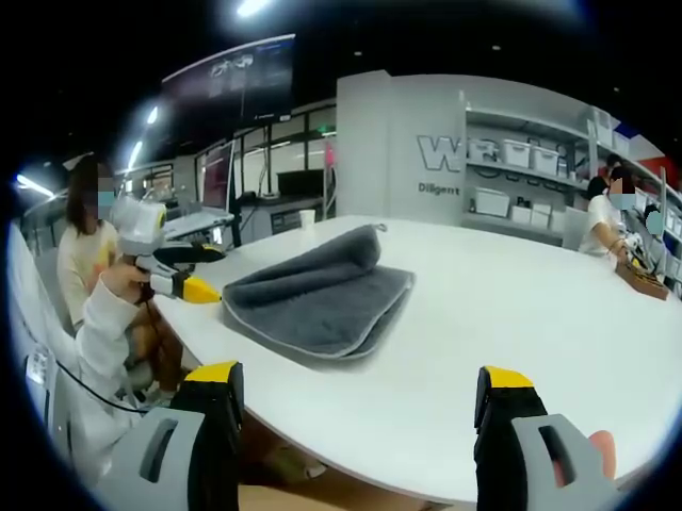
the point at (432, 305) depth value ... 40.0 centimetres
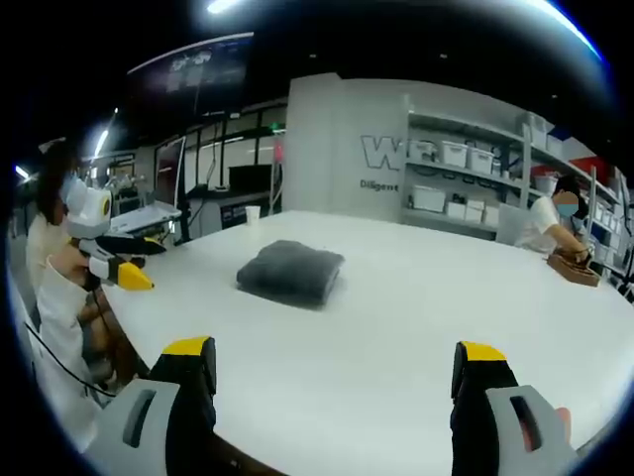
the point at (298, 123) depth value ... 262.8 centimetres
